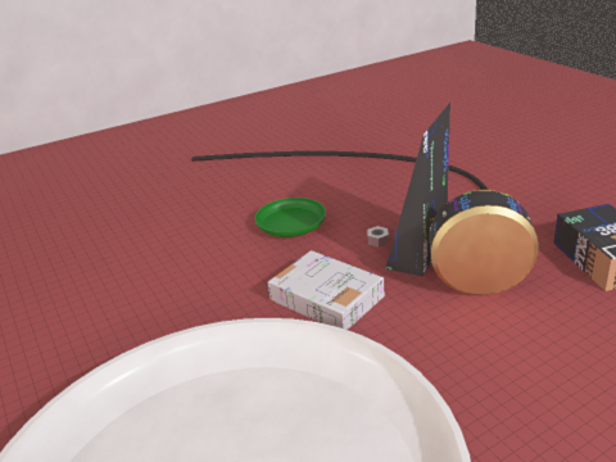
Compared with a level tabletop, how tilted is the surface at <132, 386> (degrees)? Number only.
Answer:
30
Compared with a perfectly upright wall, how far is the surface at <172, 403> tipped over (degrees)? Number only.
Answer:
90
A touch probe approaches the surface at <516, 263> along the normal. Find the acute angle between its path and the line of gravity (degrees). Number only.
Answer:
90
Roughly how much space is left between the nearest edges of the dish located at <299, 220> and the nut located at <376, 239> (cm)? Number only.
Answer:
4.9
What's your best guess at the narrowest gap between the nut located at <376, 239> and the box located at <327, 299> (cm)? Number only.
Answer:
6.0
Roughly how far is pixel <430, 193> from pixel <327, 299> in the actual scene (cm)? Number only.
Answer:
12.5
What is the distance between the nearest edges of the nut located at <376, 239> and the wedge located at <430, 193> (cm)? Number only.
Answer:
1.2
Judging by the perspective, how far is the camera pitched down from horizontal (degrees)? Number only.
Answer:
31
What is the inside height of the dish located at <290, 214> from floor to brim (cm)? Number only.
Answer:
0.9
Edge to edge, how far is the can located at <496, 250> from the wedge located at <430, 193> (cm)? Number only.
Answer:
0.5
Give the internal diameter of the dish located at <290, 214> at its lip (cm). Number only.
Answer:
6.8
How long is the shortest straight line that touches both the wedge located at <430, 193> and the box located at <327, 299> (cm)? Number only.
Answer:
3.4
